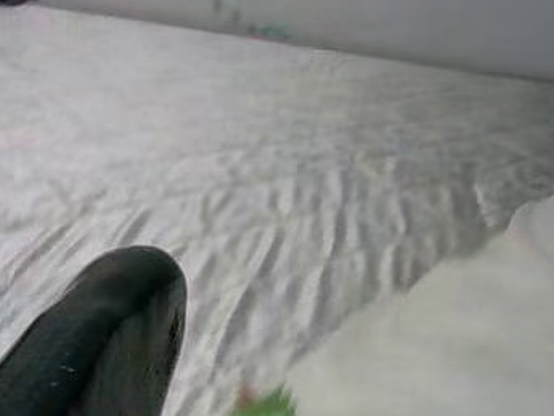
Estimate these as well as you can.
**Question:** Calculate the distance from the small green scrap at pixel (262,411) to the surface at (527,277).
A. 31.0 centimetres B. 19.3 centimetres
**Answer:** B. 19.3 centimetres

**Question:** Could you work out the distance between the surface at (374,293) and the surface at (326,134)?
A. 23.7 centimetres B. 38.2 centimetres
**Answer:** B. 38.2 centimetres

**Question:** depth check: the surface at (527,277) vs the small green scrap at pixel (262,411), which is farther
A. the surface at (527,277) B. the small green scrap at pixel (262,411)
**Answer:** A. the surface at (527,277)

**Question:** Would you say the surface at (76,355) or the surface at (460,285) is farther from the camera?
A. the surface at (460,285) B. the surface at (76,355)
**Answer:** A. the surface at (460,285)

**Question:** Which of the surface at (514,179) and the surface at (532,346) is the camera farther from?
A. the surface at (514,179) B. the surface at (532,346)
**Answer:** A. the surface at (514,179)

